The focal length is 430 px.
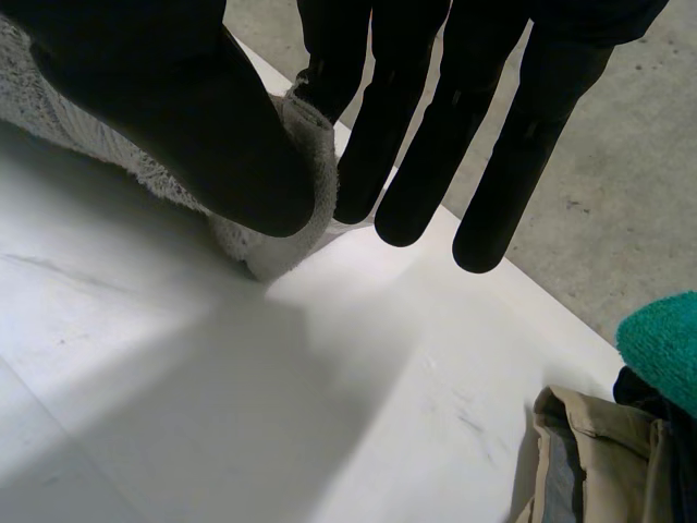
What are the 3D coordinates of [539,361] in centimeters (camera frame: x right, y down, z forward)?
(16.8, 8.9, 36.8)

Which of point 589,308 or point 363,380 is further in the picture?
point 589,308

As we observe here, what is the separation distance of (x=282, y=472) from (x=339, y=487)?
25 millimetres

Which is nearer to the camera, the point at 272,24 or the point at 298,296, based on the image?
the point at 298,296

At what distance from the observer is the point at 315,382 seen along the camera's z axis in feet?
0.65

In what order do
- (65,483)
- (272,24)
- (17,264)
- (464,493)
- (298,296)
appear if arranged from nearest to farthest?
(65,483)
(17,264)
(464,493)
(298,296)
(272,24)

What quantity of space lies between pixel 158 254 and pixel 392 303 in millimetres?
156

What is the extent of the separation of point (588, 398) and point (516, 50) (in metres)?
0.44

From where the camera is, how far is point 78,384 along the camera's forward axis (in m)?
0.14

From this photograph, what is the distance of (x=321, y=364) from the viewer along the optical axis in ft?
0.69

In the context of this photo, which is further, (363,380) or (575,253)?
(575,253)

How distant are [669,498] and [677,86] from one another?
463mm

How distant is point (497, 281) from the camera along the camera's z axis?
479 mm

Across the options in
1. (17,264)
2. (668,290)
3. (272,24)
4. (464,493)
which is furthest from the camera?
(272,24)

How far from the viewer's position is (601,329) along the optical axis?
0.56 meters

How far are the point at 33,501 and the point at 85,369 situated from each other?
42 millimetres

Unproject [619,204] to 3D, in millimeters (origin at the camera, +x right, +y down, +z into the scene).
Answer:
(335, -65, 520)

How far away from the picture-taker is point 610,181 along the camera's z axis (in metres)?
0.52

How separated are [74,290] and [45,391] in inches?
1.77

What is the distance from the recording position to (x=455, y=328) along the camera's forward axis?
32.2 cm

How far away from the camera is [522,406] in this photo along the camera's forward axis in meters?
0.29

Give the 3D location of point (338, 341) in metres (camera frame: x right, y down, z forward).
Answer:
(-0.003, 0.045, 0.230)

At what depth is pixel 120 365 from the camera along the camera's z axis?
0.15m
